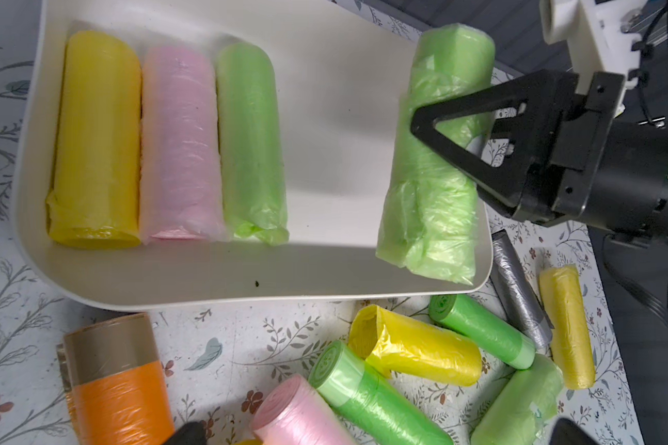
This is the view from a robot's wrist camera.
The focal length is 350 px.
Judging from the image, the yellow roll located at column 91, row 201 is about 5.2 inches long.
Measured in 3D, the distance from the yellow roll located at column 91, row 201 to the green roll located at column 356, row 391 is 8.5 inches.
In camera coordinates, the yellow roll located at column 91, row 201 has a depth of 8.1 inches.
